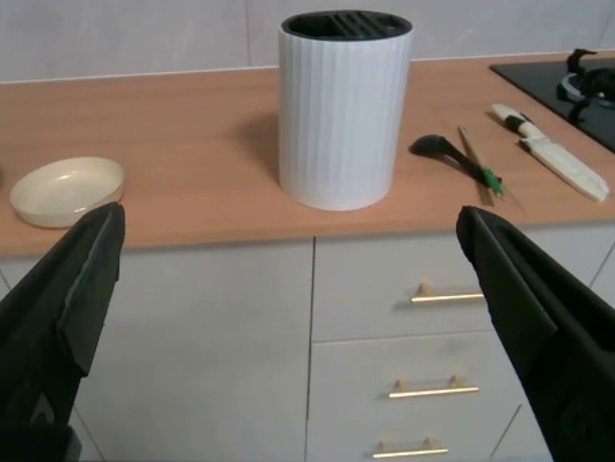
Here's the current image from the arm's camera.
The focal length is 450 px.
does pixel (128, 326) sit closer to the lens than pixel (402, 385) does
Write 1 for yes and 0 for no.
1
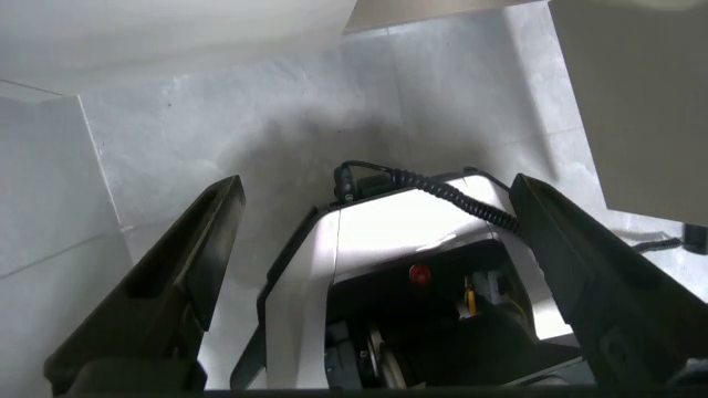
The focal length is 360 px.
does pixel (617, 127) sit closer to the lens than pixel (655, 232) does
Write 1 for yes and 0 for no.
1
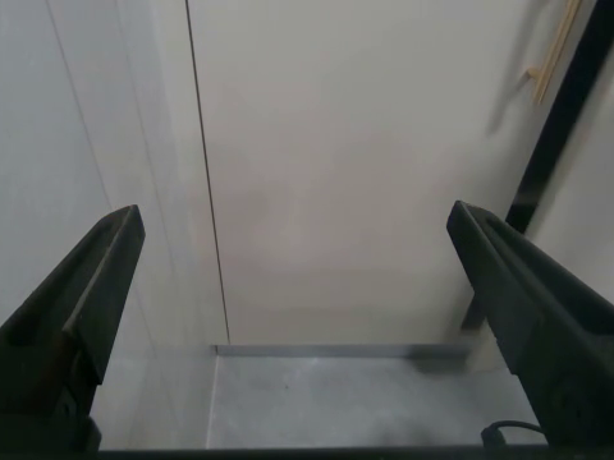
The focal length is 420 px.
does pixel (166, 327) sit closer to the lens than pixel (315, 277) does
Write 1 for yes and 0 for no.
1
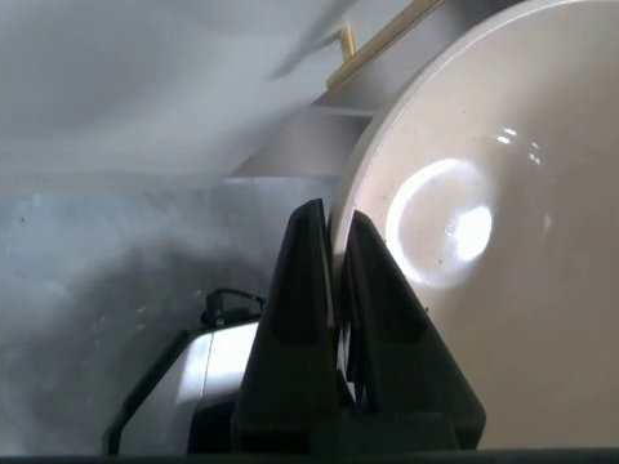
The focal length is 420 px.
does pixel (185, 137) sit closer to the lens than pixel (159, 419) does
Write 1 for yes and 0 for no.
1
